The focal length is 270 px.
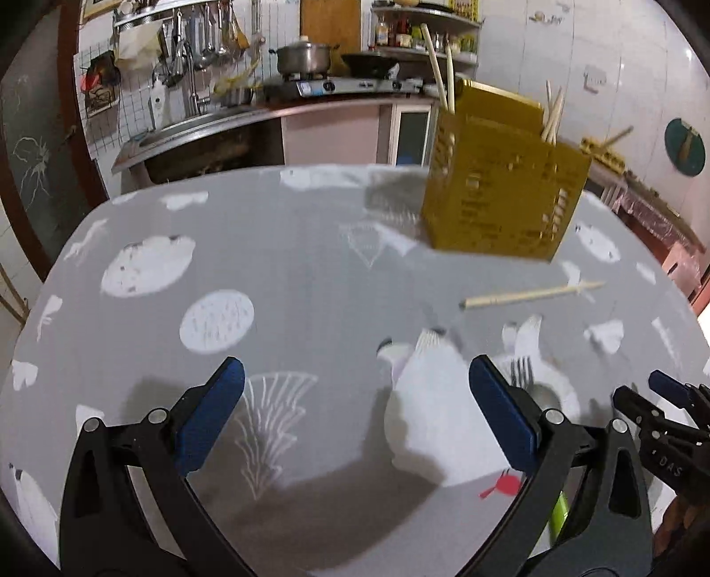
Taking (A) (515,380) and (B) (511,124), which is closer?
(A) (515,380)

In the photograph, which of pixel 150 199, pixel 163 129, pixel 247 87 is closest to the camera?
pixel 150 199

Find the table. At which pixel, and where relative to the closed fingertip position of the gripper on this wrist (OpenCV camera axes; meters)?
(289, 266), offset (-0.056, -0.049, 0.100)

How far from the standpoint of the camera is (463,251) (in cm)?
25.6

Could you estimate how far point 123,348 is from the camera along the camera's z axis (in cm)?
15.6

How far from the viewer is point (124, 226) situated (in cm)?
26.7

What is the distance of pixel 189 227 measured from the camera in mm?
268

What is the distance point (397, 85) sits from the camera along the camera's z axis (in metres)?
1.133

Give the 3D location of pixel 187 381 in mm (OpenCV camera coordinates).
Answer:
(-112, 66, 150)

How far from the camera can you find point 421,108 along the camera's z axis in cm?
124.2

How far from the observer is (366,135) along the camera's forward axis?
1206mm

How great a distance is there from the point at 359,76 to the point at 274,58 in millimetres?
475

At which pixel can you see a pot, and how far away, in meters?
[302, 58], 0.872 meters

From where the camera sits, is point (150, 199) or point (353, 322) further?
point (150, 199)

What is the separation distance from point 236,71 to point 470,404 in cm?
155.6

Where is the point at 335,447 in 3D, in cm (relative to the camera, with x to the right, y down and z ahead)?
(-1.1, 9.0, 13.2)

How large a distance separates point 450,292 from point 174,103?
1.452m

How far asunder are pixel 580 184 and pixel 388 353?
250 mm

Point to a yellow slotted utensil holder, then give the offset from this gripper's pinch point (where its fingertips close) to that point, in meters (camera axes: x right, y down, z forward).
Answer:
(502, 187), offset (0.129, -0.119, 0.075)

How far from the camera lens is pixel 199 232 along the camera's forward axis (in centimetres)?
26.2
